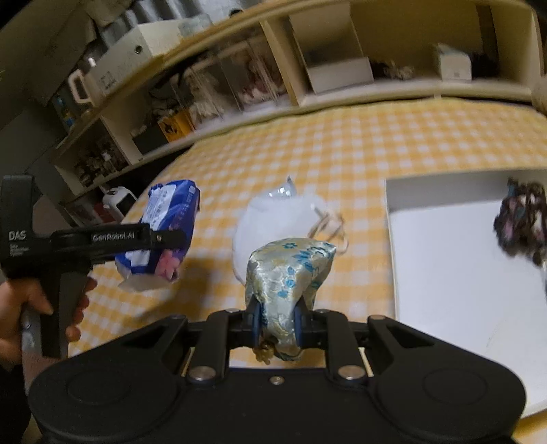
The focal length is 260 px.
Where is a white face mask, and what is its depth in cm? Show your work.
Location: (273, 214)
Edge pixels: (232, 241), (337, 207)
Size in the image = √((337 - 232)² + (241 - 207)²) = 110 px
Physical size ≈ 15.4 cm
Distance from the camera = focal length · physical size / size in the image = 260 · 15.4 / 110 = 36.4 cm
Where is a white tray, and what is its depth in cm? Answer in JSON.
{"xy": [454, 273], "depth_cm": 22.0}
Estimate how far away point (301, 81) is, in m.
0.585
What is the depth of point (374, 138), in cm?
41.8
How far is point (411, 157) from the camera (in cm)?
35.6
